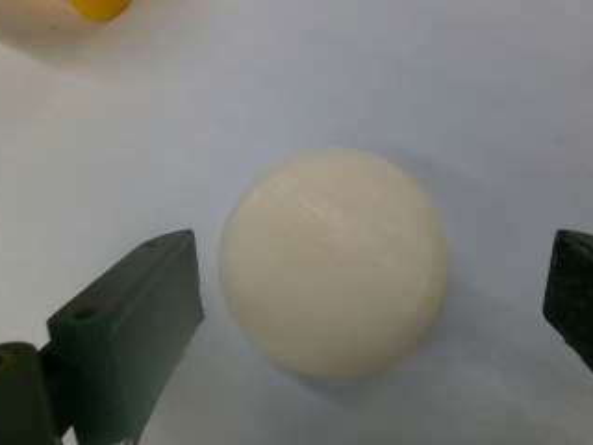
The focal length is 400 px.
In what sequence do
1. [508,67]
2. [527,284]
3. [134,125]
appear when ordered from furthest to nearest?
[134,125]
[508,67]
[527,284]

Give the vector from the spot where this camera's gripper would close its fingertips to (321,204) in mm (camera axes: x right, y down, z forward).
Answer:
(-12, -11, 3)

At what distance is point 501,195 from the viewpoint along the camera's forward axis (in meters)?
0.139

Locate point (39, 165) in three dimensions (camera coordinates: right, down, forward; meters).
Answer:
(-0.109, -0.024, 0.183)

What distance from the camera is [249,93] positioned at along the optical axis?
172mm

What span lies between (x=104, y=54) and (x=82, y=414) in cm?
17.5

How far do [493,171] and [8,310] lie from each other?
7.59 inches

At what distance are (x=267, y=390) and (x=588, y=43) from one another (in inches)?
7.03

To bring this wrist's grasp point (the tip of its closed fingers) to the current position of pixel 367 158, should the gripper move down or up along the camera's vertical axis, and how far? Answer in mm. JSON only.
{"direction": "up", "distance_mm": 25}

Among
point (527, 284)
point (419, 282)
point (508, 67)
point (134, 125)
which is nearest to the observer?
point (419, 282)

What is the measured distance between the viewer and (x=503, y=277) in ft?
0.433

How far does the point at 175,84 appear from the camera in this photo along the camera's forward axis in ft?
0.594

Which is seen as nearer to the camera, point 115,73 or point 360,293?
point 360,293

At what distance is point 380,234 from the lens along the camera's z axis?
0.356ft

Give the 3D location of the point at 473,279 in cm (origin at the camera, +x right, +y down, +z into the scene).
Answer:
(6.1, 2.0, 13.4)

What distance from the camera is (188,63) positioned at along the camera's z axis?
0.599 feet

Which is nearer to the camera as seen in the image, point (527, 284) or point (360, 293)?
point (360, 293)

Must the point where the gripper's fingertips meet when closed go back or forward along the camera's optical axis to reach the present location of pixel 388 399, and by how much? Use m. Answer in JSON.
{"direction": "forward", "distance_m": 0.019}

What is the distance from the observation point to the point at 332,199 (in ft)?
0.373

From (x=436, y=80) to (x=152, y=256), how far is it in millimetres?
128

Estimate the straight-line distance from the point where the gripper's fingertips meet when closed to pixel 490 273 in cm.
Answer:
5.3

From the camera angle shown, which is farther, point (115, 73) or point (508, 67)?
point (115, 73)

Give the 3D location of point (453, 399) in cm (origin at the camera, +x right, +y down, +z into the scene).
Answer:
(5.1, 5.7, 12.6)

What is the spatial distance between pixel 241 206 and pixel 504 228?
91 millimetres

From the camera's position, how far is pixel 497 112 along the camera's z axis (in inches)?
5.81

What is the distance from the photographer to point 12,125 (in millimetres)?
192

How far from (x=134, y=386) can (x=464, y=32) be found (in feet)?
0.553
